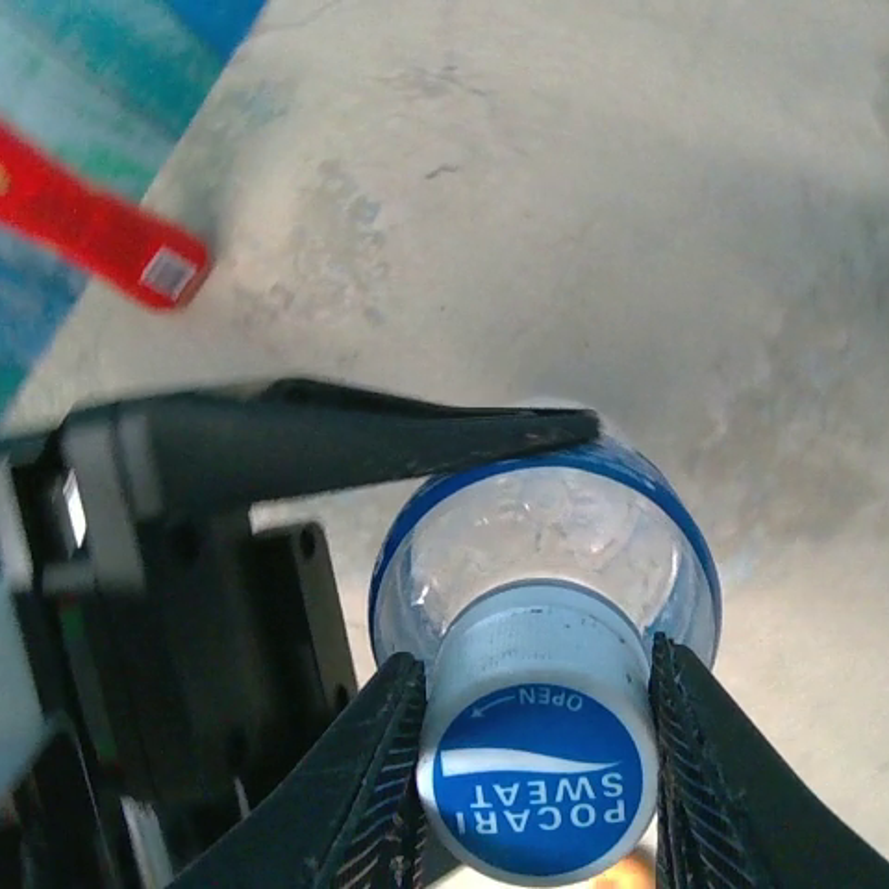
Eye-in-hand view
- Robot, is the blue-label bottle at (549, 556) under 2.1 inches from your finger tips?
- Yes
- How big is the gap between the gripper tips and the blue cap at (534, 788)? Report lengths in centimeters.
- The blue cap at (534, 788) is 1.9 centimeters away.
